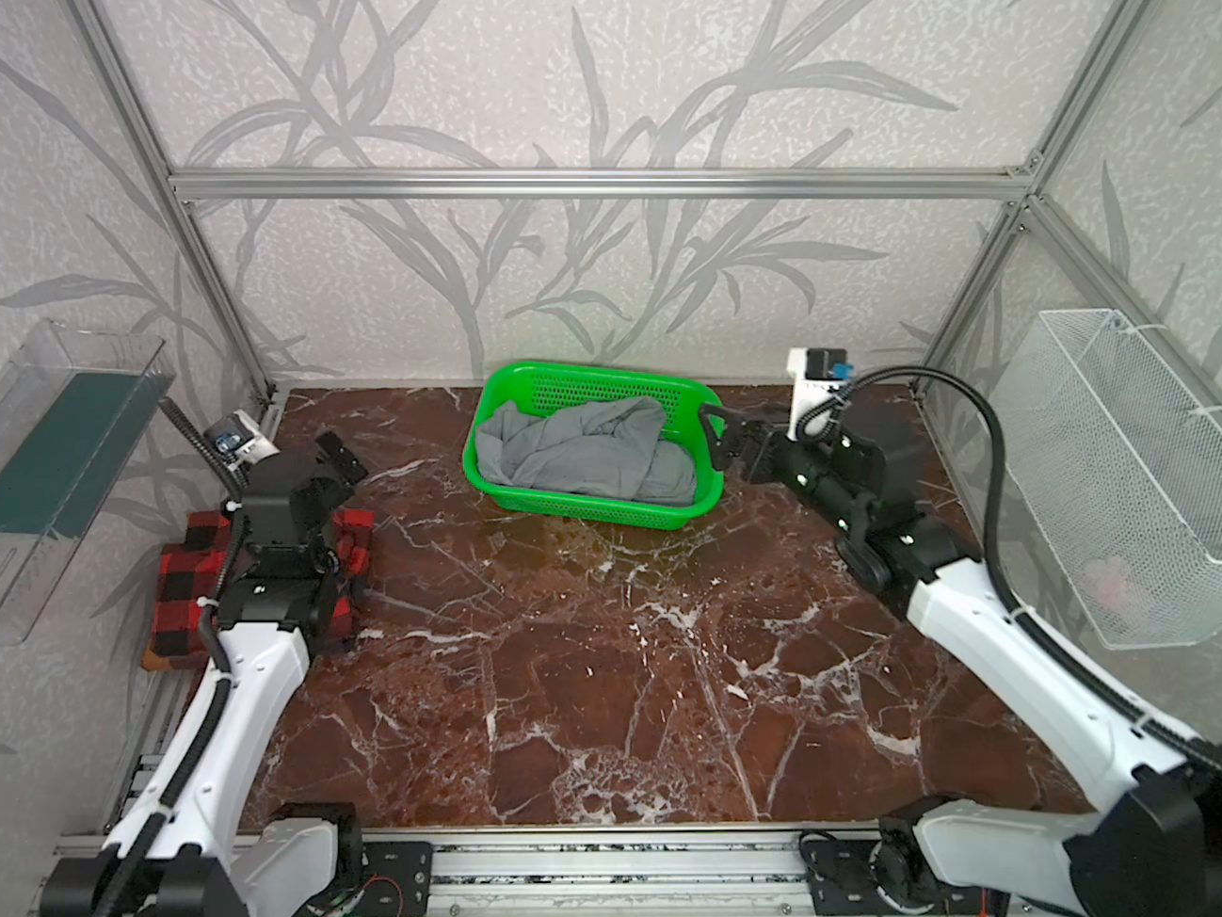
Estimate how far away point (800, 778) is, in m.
0.83
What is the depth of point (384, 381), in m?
1.29
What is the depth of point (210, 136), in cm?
93.9
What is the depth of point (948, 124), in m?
0.94
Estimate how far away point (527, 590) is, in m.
0.99
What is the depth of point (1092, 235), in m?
0.90
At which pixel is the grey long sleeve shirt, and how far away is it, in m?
(613, 448), 1.092 m
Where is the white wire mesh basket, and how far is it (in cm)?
(1125, 522), 81.7 cm
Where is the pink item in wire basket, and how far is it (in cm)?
(1105, 575), 76.0 cm
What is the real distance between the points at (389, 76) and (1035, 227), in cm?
90.8
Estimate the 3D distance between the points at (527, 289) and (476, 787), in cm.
73.7
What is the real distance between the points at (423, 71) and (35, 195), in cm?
46.2
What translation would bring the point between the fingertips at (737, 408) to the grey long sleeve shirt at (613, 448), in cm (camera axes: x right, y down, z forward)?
-11.8, 4.7, 31.2
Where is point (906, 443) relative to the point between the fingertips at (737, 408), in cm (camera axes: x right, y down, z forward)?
8.5, 4.1, -21.2
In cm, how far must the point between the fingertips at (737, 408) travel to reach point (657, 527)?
31.1
